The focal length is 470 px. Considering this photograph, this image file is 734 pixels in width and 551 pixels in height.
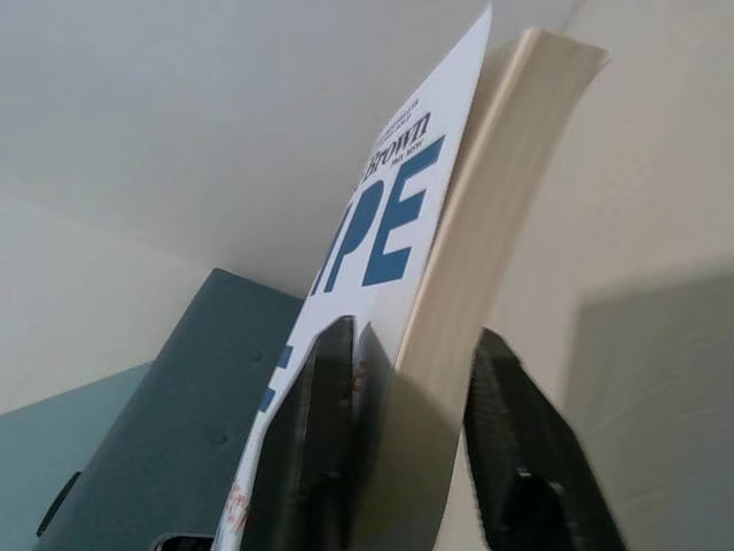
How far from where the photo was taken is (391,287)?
0.323 ft

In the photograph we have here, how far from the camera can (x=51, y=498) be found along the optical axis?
2.814 ft

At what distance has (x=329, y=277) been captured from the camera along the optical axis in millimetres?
163

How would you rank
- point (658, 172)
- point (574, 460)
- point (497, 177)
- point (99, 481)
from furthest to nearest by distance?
point (99, 481)
point (658, 172)
point (497, 177)
point (574, 460)

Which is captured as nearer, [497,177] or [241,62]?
[497,177]

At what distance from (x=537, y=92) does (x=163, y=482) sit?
3.138 ft

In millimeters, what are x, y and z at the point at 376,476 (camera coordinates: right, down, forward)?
(1, 34, 77)

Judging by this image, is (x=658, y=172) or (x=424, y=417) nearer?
(x=424, y=417)

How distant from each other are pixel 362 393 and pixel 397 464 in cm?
1.5

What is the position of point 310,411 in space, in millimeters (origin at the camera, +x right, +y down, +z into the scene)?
(-9, 21, 70)

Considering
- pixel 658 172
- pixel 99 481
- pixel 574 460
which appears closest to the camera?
pixel 574 460

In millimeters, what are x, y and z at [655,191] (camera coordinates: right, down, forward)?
(196, -55, 321)

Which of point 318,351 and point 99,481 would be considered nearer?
point 318,351

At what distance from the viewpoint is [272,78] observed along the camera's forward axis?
85.5 centimetres

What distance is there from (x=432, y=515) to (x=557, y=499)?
24 millimetres

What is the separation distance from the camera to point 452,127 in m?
0.104

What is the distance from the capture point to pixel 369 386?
8.7 cm

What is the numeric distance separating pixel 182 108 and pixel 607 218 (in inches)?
32.26

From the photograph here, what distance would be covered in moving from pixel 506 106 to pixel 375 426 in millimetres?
66

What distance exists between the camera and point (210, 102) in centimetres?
89.6

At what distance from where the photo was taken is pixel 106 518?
80.6 centimetres

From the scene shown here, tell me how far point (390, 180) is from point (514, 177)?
5.2 cm

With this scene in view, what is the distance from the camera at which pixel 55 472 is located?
0.880 meters
